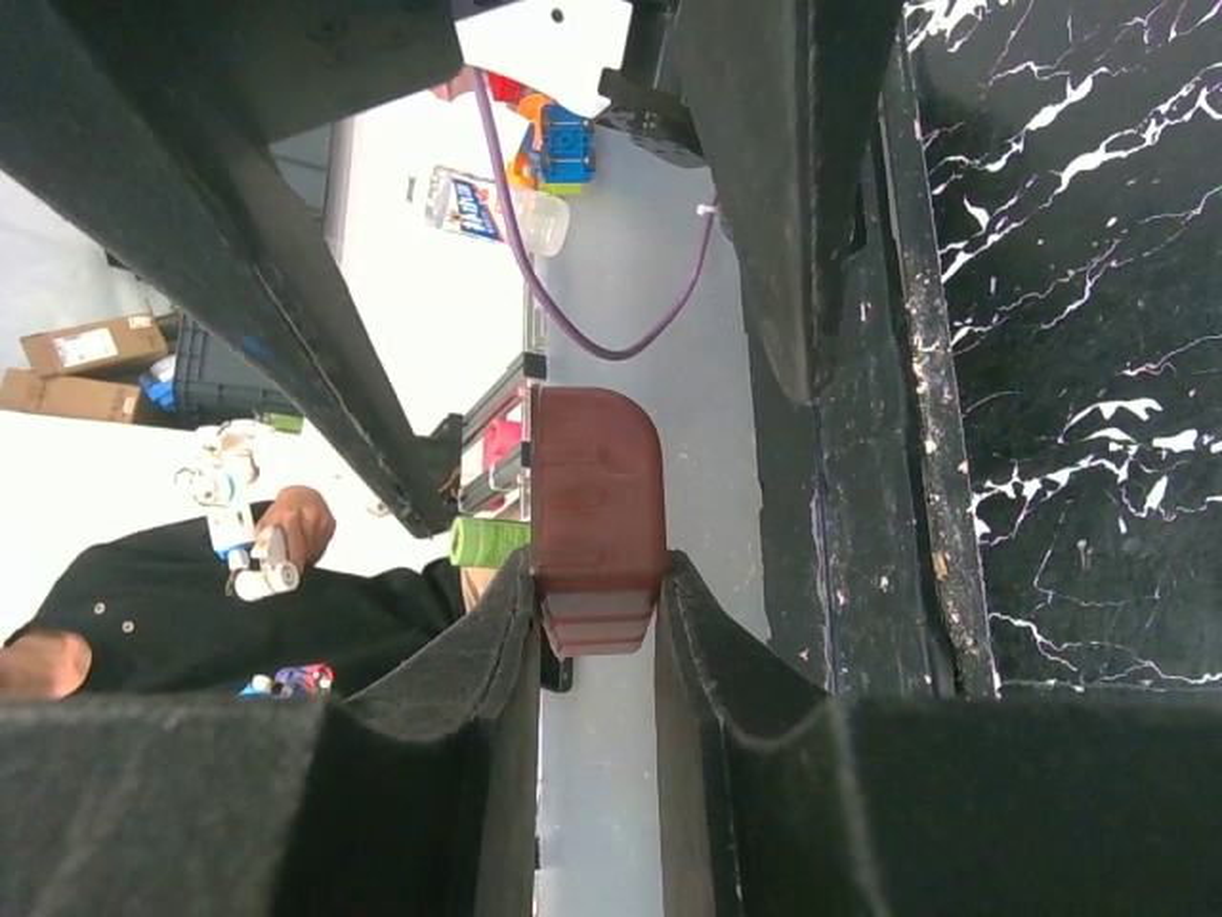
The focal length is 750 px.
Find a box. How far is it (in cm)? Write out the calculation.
Position in the image: (128, 342)
Endpoints: (90, 323), (99, 372)
Size in pixels = sqrt((99 - 90)^2 + (372 - 323)^2) = 50 px
Real size ≈ 14.4 cm
Distance = focal length * real size / size in pixels = 750 * 14.4 / 50 = 216.0 cm
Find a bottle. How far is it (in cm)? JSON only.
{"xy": [455, 201], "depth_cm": 80.4}
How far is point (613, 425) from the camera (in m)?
0.133
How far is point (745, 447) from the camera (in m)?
0.504
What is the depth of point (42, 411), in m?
2.103
